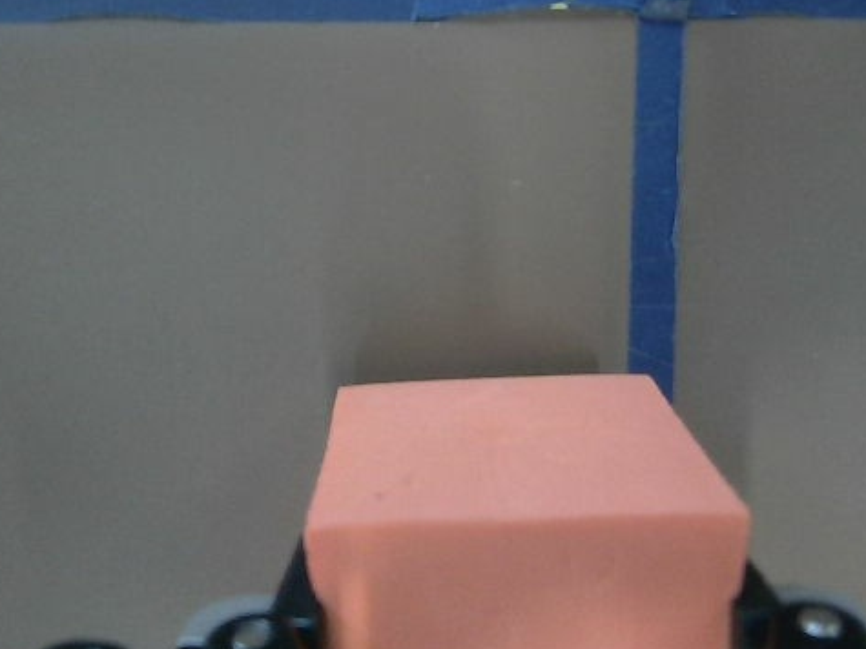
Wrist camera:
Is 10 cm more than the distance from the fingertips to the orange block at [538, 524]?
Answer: Yes
